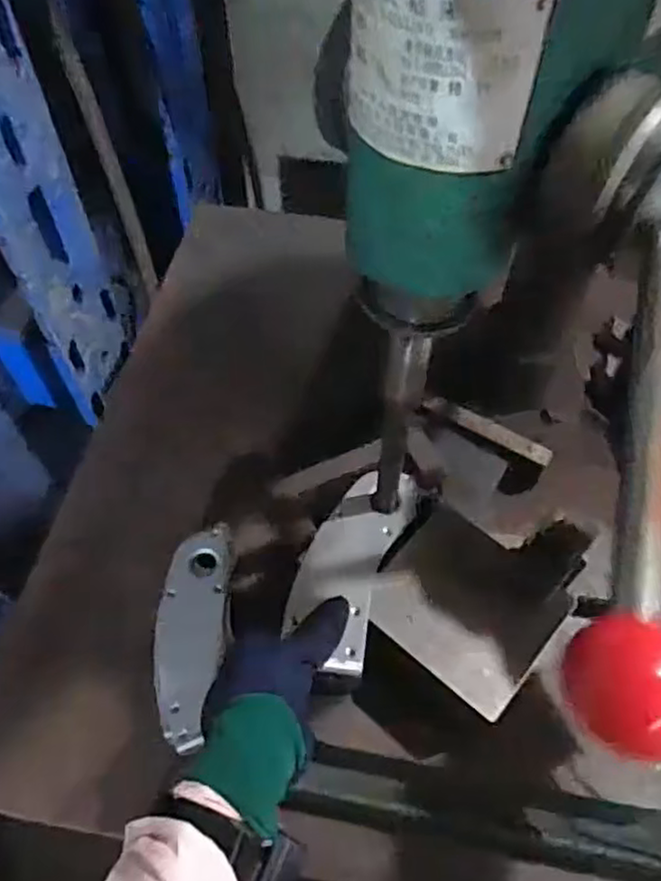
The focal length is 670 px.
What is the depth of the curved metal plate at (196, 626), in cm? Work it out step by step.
Endpoints: (204, 530), (182, 755)
Physical size ~ 19.6 cm
Size in pixels = sqrt((204 - 182)**2 + (755 - 530)**2) = 226 px
Distance from the camera = focal length * physical size / size in pixels = 670 * 19.6 / 226 = 58.1 cm
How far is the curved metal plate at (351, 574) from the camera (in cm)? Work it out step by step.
Endpoints: (404, 473), (334, 674)
Physical size ~ 16.4 cm
Size in pixels = sqrt((404 - 334)**2 + (674 - 473)**2) = 213 px
Distance from the camera = focal length * physical size / size in pixels = 670 * 16.4 / 213 = 51.6 cm
